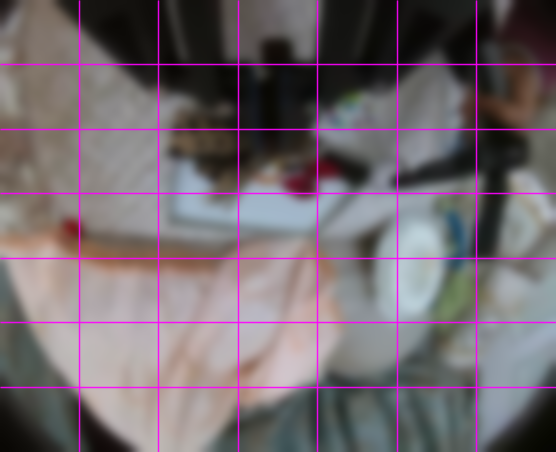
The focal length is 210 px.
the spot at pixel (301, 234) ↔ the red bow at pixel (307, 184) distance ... 6.4 inches
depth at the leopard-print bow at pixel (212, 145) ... 4.9 inches
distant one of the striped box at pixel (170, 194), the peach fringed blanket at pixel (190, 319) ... the peach fringed blanket
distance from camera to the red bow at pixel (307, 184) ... 14.5 inches
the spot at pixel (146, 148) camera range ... 10.5 inches
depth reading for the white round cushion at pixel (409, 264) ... 21.1 inches
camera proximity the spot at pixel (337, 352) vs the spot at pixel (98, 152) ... the spot at pixel (98, 152)
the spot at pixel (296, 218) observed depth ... 19.1 inches
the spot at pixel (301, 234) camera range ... 19.5 inches
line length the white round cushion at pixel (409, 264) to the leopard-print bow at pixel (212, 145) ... 25.1 inches
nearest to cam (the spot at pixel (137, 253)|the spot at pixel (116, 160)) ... the spot at pixel (116, 160)
